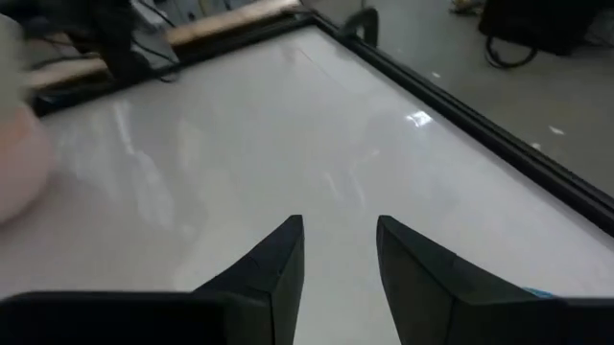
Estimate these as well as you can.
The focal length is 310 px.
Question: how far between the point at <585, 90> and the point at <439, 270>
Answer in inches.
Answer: 92.6

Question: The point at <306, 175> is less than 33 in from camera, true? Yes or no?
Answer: yes

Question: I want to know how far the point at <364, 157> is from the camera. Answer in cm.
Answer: 40.1

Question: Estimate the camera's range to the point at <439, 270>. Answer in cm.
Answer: 6.7

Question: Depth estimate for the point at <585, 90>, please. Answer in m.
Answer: 1.761

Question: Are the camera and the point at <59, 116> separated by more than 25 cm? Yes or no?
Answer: yes

